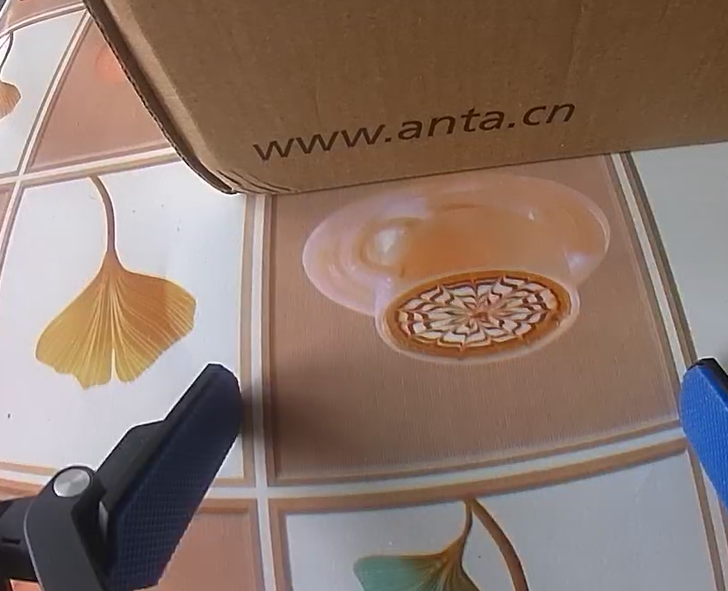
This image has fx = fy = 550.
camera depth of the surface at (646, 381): 10.9 cm
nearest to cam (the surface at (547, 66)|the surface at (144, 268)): the surface at (547, 66)
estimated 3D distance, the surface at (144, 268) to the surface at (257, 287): 3.5 cm
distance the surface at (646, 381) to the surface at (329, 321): 7.4 cm
